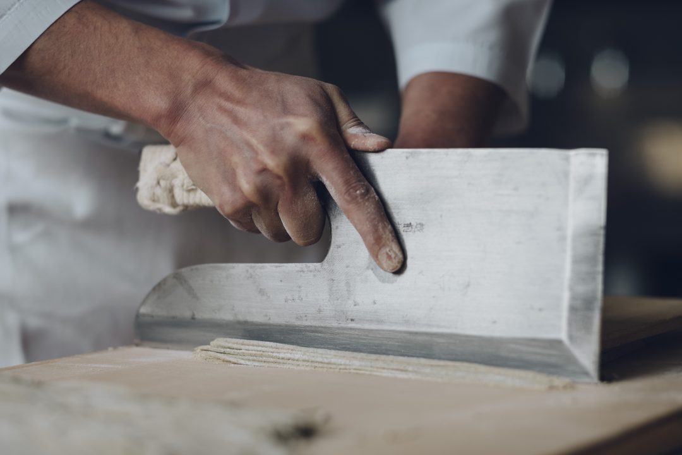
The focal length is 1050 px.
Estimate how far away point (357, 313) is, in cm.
68.9
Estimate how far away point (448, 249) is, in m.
0.652
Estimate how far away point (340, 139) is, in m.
0.693
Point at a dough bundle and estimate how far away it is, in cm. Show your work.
Position in the image: (369, 363)
Endpoints: (197, 349), (568, 382)
Size in pixels = √((568 - 197)² + (382 - 349)²) = 372 px
Physical size ≈ 23.5 cm
Depth = focal length × physical size / size in pixels = 1050 × 23.5 / 372 = 66.3 cm
